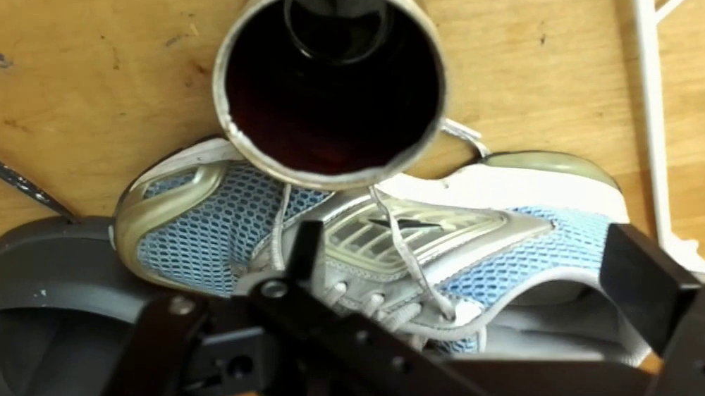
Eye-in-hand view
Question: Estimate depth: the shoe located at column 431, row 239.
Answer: 219 mm

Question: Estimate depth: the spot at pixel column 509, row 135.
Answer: 272 mm

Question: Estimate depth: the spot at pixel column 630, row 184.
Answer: 293 mm

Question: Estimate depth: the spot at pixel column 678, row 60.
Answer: 245 mm

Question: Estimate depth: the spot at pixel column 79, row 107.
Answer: 260 mm

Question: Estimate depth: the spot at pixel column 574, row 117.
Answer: 265 mm

